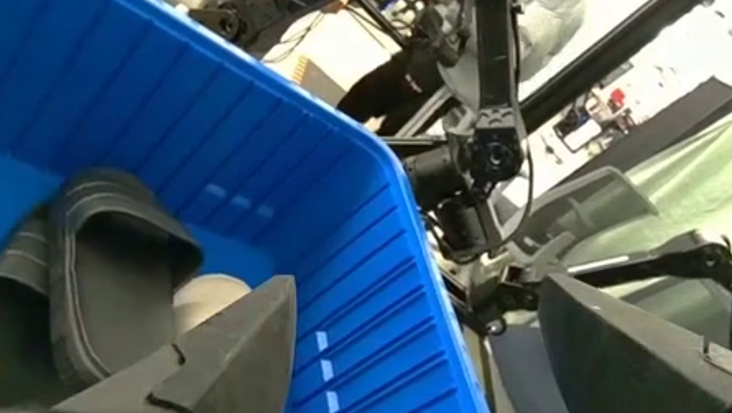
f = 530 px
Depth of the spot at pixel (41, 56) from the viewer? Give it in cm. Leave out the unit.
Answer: 34.6
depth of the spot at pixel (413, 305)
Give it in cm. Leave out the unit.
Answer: 37.4
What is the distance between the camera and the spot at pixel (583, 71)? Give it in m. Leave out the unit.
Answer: 0.707
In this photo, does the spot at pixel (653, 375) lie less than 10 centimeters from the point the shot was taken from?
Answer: Yep
